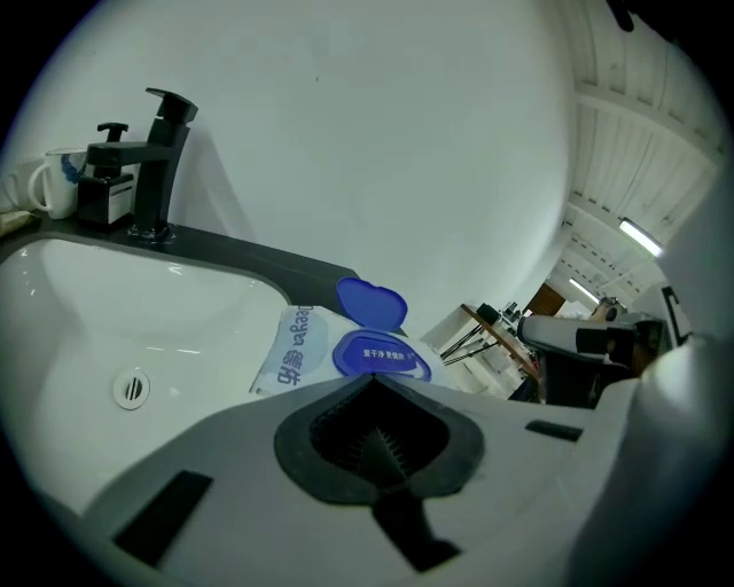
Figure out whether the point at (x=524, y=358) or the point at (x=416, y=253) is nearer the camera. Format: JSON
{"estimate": "point at (x=416, y=253)"}
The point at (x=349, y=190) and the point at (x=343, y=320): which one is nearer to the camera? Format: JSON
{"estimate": "point at (x=343, y=320)"}
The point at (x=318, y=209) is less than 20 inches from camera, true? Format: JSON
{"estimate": true}
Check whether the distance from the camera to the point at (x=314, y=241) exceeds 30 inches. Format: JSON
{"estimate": false}
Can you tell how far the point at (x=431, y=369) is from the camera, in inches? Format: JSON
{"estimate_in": 7.2}
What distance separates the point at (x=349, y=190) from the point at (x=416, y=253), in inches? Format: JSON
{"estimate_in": 11.8}
